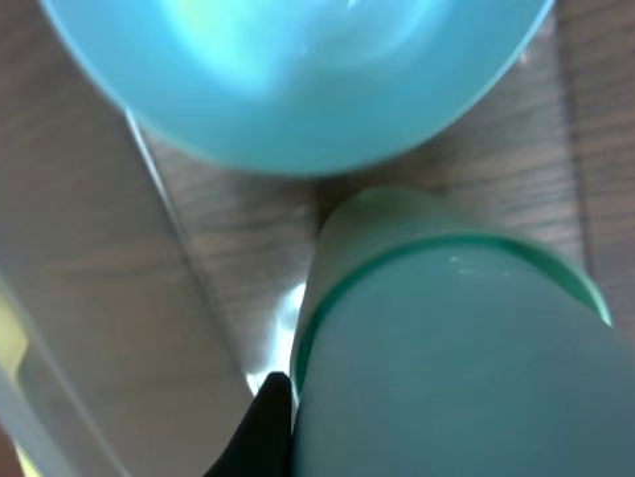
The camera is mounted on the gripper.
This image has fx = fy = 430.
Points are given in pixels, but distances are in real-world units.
So how far is pixel (x=101, y=58) from pixel (x=24, y=288)? about 146 millimetres
So how far is pixel (x=87, y=233) from pixel (x=249, y=354)? about 93 millimetres
So how far is pixel (x=226, y=371) from pixel (x=93, y=378)? about 72 millimetres
If you measured from the camera, would pixel (x=592, y=247) or pixel (x=249, y=354) be closer? pixel (x=592, y=247)
Can you tell if pixel (x=101, y=58) is closer to the camera than pixel (x=226, y=371)? Write 1 for yes and 0 for no. 1
Give me the range from the camera to pixel (x=87, y=233). about 188 millimetres
What is the distance between the camera and pixel (x=24, y=288)? about 201 millimetres
Pixel (x=93, y=378): less than 510 millimetres from camera? Write 1 for yes and 0 for no. 1
